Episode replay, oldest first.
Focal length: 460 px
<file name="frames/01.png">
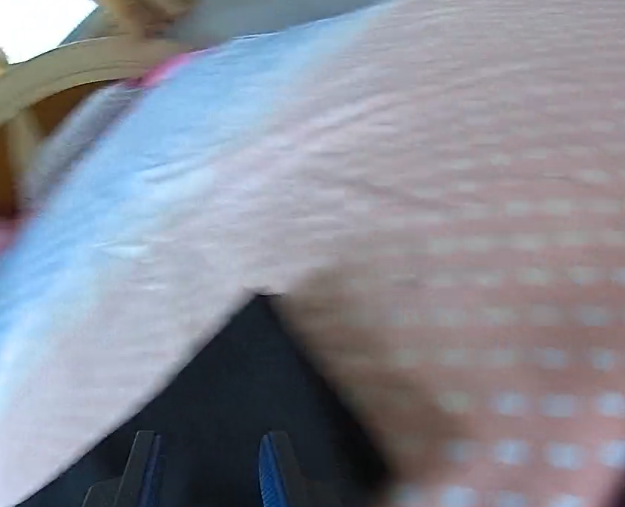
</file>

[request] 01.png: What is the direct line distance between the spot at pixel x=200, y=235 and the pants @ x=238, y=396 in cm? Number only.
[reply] 20.2
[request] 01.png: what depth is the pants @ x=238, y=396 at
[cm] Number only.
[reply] 20.4
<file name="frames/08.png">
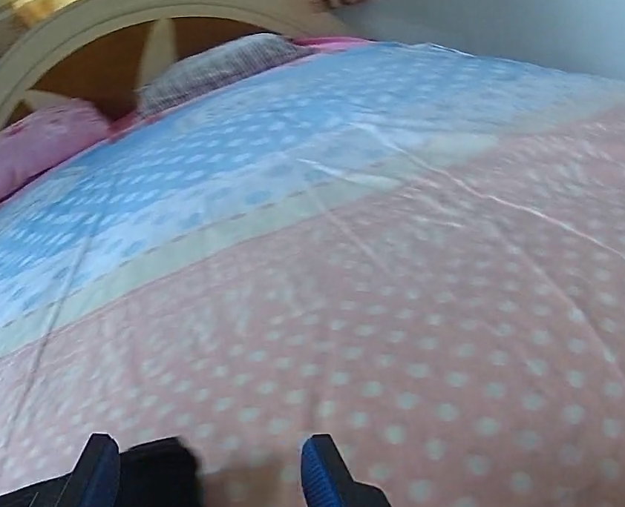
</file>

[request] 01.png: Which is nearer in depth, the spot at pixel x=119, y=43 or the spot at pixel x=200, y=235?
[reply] spot at pixel x=200, y=235
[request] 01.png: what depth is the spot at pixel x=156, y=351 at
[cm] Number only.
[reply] 29.1
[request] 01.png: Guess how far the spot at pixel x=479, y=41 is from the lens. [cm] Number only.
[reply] 29.7
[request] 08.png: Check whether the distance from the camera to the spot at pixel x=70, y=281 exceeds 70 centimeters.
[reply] no
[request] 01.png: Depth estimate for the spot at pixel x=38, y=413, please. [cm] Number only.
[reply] 36.0
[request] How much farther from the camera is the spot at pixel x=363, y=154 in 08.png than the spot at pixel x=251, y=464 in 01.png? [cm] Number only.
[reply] 32.9
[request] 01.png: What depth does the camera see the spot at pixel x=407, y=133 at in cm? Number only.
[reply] 27.1
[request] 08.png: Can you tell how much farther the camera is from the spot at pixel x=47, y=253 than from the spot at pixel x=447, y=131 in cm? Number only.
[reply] 10.7
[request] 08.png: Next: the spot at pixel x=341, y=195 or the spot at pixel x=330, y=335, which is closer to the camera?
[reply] spot at pixel x=330, y=335
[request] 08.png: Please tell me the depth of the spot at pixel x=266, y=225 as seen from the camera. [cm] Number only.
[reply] 42.7
